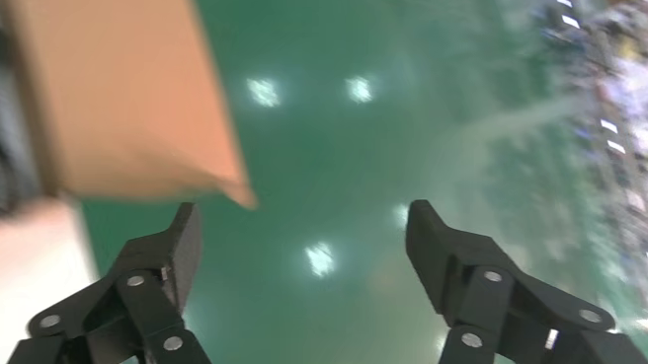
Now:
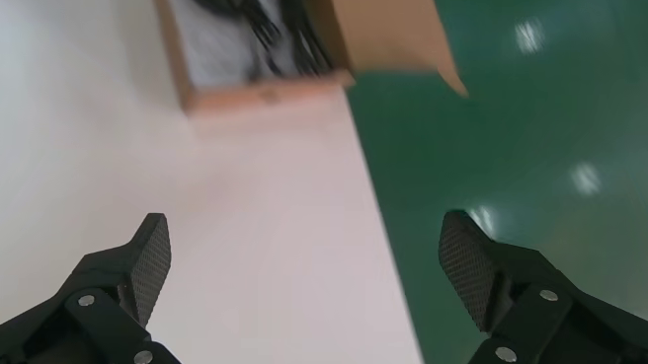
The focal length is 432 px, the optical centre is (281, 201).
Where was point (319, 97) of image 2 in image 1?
[26, 227]
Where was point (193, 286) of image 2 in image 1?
out of view
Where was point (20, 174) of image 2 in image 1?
out of view
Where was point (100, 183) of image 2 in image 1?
out of view
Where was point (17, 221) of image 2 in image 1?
out of view
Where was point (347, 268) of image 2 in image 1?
out of view
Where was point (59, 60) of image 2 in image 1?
out of view
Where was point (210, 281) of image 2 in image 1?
out of view
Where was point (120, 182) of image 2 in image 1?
out of view
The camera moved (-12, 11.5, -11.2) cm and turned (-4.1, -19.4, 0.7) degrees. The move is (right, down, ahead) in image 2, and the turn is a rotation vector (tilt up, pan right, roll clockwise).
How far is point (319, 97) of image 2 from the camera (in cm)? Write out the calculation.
Same point in image 1: (26, 227)
Lens distortion: small
Without the rotation = (26, 227) rotated by (4.1, 19.4, -0.7) degrees = (196, 196)
Disparity in x = 196 − 319 = -123 px
Pixels from centre = 196 − 281 = -85 px
Depth = (focal length × move right − pixels from centre × move ahead) / disparity = (432 × (-12) − (-85) × (-11.2)) / (-123) = (-5184 − 952) / (-123) = -6136 / (-123) = 49.9 cm
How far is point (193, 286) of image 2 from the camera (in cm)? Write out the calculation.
Same point in image 1: out of view, so can't triangulate
Depth ≈ 39.1 cm
